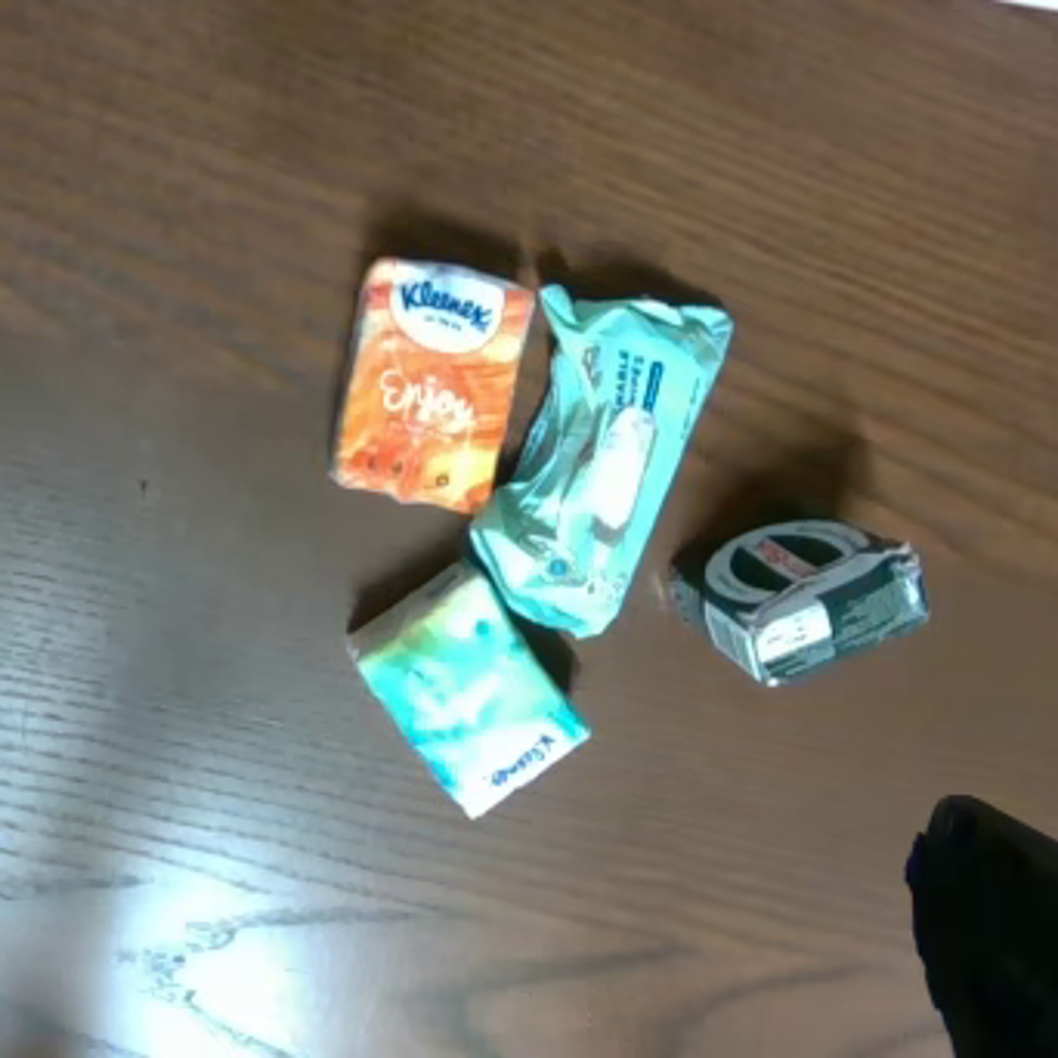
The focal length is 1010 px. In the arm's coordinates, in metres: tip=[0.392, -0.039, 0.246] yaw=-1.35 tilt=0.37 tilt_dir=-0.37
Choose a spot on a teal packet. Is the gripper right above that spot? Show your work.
Teal packet: pixel (564, 527)
Where the gripper would land: (253, 488)
Gap right in the image ≈ 0.098 m
Gap up in the image ≈ -0.009 m
Image right, in the arm's axes = (cos(yaw), sin(yaw)) = (cos(-1.35), sin(-1.35)) = (0.219, -0.976)
Image up, in the arm's axes = (-sin(yaw), cos(yaw)) = (0.976, 0.219)
Move = gap right × image right + gap up × image up = 0.098 × (0.219, -0.976) + (-0.009) × (0.976, 0.219) = (0.013, -0.098) m
Target = tip + move = (0.392, -0.039) + (0.013, -0.098) = (0.405, -0.137) m
Length of the move = √(0.013² + (-0.098)²) = 0.099 m
Lined up (within 0.02 m)? 0.099 ≥ 0.02, so no
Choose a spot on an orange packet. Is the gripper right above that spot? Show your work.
Orange packet: pixel (447, 317)
Where the gripper would land: (253, 488)
Gap right in the image ≈ 0.058 m
Gap up in the image ≈ 0.058 m
Image right, in the arm's axes = (cos(yaw), sin(yaw)) = (cos(-1.35), sin(-1.35)) = (0.219, -0.976)
Image up, in the arm's axes = (-sin(yaw), cos(yaw)) = (0.976, 0.219)
Move = gap right × image right + gap up × image up = 0.058 × (0.219, -0.976) + 0.058 × (0.976, 0.219) = (0.069, -0.044) m
Target = tip + move = (0.392, -0.039) + (0.069, -0.044) = (0.461, -0.083) m
Length of the move = √(0.069² + (-0.044)²) = 0.082 m
Lined up (within 0.02 m)? 0.082 ≥ 0.02, so no
